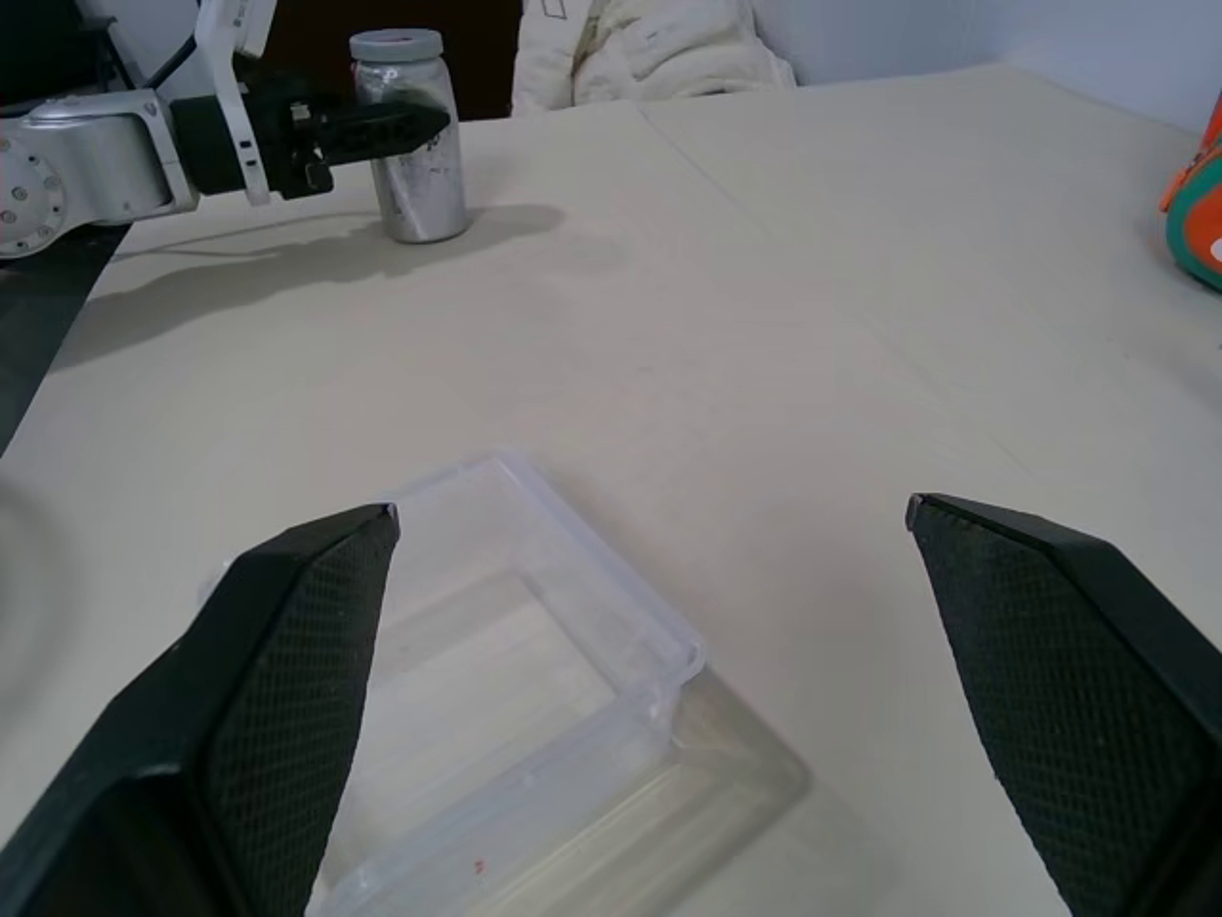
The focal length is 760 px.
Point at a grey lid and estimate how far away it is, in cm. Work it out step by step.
Location: (388, 46)
Edge pixels: (350, 45), (442, 45)
Apparent span = 442 - 350 = 92 px
Actual span ~ 4.9 cm
Depth = focal length * actual span / apparent span = 760 * 4.9 / 92 = 40.5 cm
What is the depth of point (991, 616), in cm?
8.4
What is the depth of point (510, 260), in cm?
45.1
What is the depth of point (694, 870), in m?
0.192
